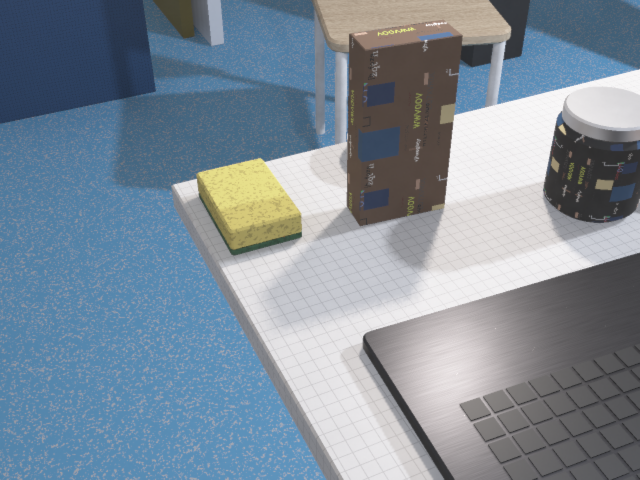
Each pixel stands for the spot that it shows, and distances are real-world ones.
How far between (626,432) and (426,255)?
0.238 metres

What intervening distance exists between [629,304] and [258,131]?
6.128ft

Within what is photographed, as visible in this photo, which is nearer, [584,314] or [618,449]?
[618,449]

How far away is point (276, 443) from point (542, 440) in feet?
3.329

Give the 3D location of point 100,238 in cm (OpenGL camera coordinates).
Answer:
(-55.0, 0.4, -200.3)

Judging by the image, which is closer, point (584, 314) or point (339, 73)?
point (584, 314)

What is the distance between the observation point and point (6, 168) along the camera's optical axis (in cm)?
226.6

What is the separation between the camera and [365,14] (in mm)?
1952

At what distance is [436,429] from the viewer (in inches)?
21.54

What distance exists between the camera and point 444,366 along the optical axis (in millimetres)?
593

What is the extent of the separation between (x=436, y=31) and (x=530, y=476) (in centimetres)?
36.5

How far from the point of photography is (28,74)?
7.939 feet

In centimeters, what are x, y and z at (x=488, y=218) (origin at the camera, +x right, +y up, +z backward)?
(16.1, 2.0, -76.1)

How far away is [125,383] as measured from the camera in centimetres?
161.7

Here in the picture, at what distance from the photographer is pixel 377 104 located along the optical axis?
67.8 centimetres

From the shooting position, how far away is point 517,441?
537mm

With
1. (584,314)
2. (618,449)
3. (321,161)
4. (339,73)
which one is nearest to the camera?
(618,449)
